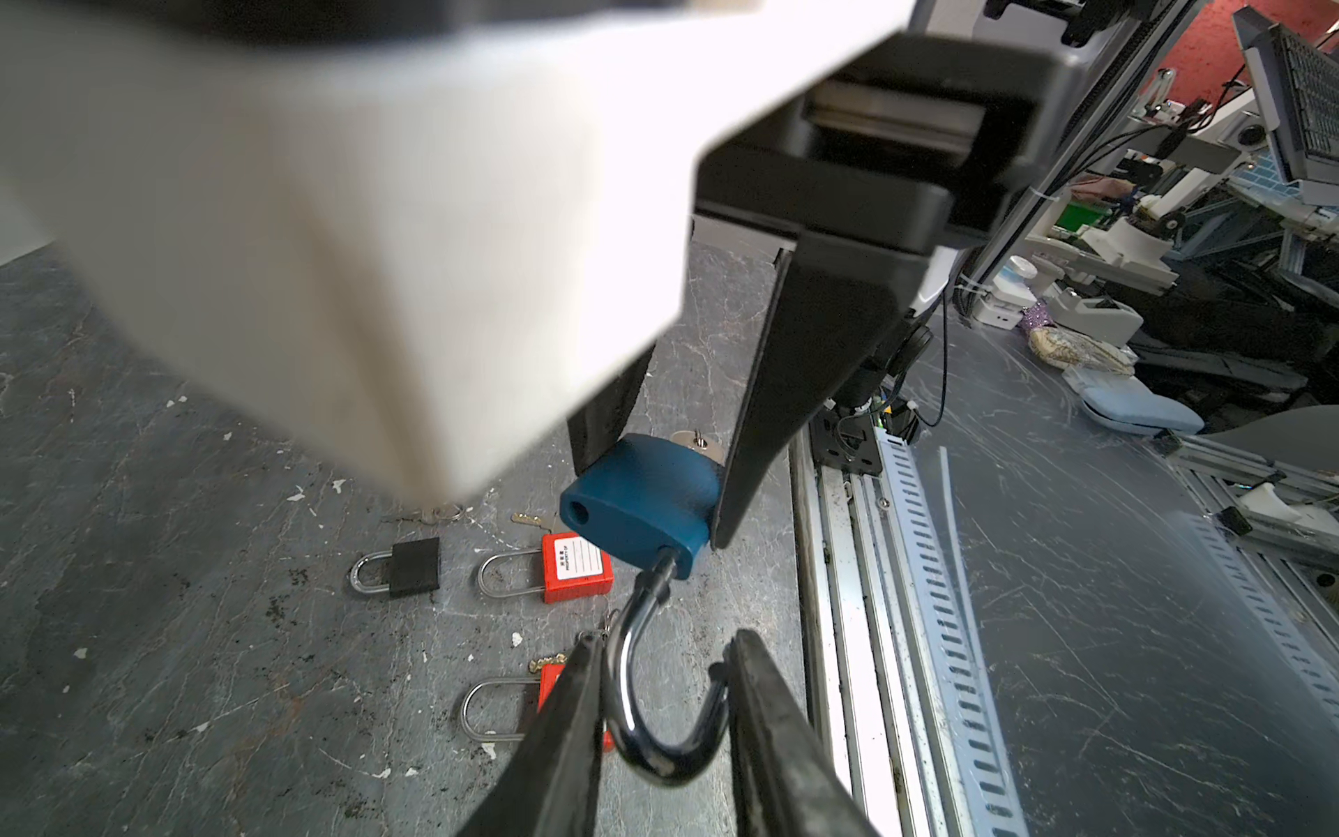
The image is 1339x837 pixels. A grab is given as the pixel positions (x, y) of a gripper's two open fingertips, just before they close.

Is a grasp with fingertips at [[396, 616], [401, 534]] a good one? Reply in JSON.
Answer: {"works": true}

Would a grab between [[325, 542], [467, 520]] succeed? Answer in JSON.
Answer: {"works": false, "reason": "misses"}

